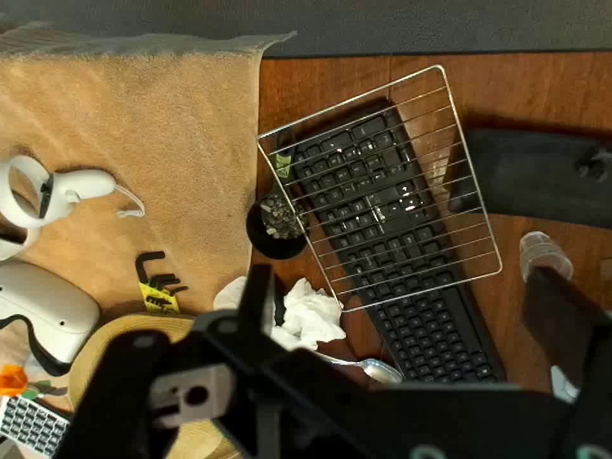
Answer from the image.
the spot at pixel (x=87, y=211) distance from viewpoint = 26 in
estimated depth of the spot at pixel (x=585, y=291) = 23 in
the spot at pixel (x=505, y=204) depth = 21 in
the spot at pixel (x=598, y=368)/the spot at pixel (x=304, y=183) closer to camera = the spot at pixel (x=598, y=368)
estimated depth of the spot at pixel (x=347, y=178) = 22 in
